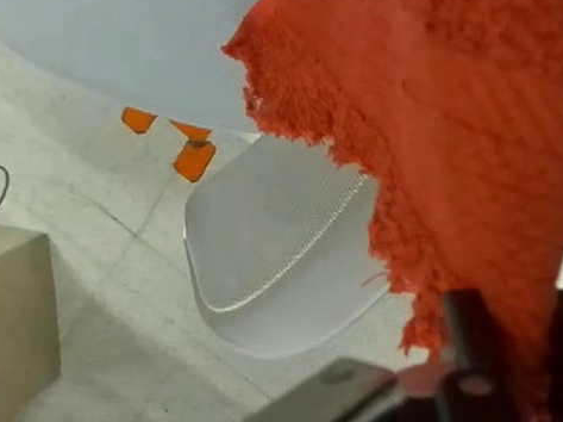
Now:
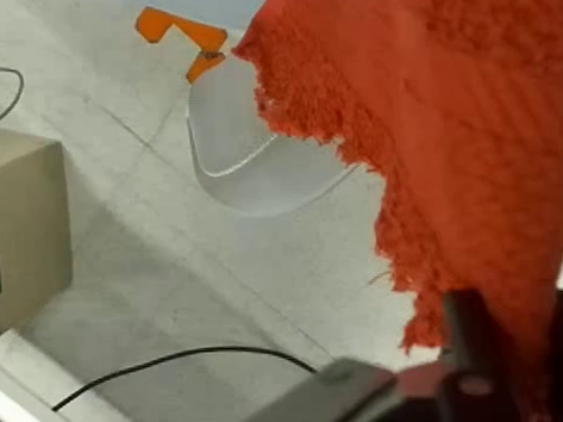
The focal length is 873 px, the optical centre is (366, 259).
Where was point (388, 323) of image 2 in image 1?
hidden
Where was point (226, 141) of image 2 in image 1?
[228, 266]
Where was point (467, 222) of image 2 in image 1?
moved
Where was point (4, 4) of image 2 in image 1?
out of view
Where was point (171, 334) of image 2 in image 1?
out of view
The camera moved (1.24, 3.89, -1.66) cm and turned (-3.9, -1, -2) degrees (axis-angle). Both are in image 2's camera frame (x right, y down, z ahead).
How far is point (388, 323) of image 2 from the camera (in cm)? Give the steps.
Match in image 1: hidden, so can't triangulate
Depth ~ 148.1 cm
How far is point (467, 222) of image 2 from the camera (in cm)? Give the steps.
Match in image 1: it moved, so can't triangulate
Depth ~ 15.7 cm
